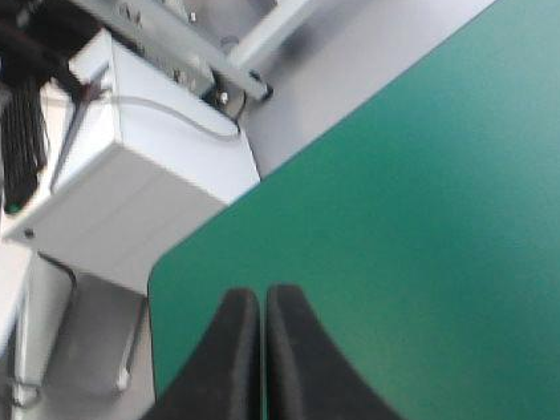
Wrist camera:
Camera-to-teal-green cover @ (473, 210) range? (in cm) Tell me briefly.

The depth is 52cm.

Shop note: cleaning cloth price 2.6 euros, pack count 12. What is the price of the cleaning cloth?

2.6 euros

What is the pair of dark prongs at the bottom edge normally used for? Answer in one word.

Gripping

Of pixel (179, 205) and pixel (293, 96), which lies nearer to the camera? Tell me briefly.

Pixel (179, 205), it seems.

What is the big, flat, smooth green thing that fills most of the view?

A tabletop or table cover

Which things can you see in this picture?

Green tabletop, white box, cable, gripper fingers

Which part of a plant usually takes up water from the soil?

The roots

